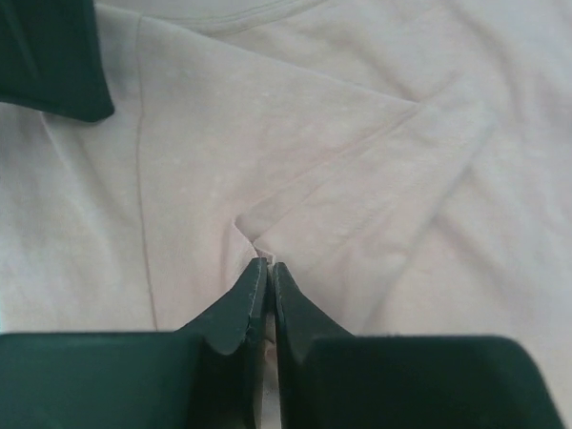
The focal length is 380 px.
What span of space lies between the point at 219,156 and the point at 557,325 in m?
0.180

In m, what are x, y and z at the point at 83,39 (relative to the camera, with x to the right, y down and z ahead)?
(-0.072, -0.062, 0.130)

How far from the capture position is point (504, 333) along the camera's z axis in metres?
0.179

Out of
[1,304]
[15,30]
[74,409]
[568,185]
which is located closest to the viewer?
[74,409]

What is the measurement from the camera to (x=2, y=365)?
0.030m

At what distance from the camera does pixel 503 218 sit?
184 mm

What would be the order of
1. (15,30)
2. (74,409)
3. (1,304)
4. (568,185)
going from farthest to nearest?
(568,185) > (1,304) > (15,30) > (74,409)

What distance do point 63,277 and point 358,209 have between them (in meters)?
0.141

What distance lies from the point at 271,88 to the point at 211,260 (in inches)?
3.46

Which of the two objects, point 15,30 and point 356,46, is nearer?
point 15,30

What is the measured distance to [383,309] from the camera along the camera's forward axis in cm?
17.4

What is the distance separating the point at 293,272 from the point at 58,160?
0.123 m

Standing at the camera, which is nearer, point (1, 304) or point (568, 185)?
point (1, 304)

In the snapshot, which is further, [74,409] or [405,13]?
[405,13]

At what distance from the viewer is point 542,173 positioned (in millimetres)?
187

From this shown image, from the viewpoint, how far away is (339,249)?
174 millimetres

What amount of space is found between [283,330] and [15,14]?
12.0cm

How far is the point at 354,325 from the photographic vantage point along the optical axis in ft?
0.563

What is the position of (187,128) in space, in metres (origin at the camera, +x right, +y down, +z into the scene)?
(-0.047, -0.041, 0.178)

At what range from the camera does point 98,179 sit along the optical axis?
0.174m

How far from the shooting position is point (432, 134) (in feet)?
0.609

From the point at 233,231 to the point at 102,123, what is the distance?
3.22 inches

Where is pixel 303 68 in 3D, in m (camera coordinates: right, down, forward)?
(0.009, -0.072, 0.185)
